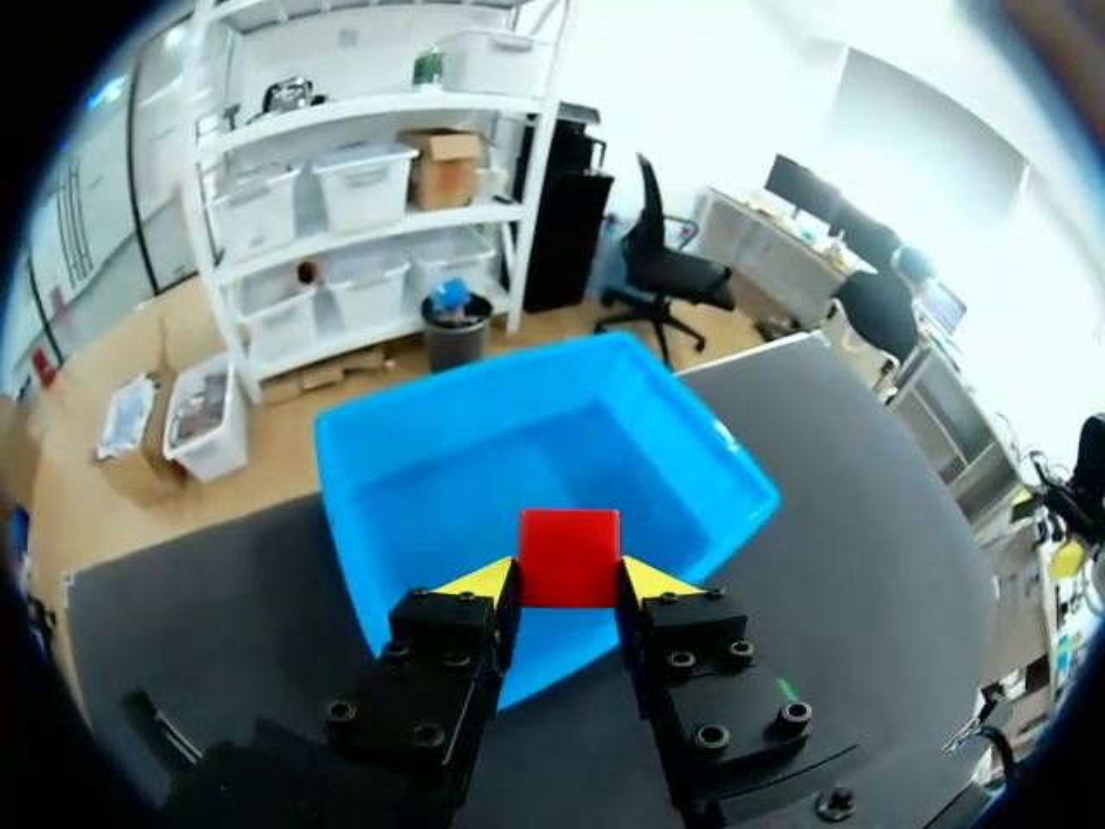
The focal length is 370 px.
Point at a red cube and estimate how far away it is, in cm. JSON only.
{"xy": [570, 555], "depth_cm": 11.0}
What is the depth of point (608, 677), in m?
0.174
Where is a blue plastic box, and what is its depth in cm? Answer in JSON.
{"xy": [416, 569], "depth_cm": 19.4}
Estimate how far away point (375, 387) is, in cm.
120.1
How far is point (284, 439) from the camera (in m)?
0.972
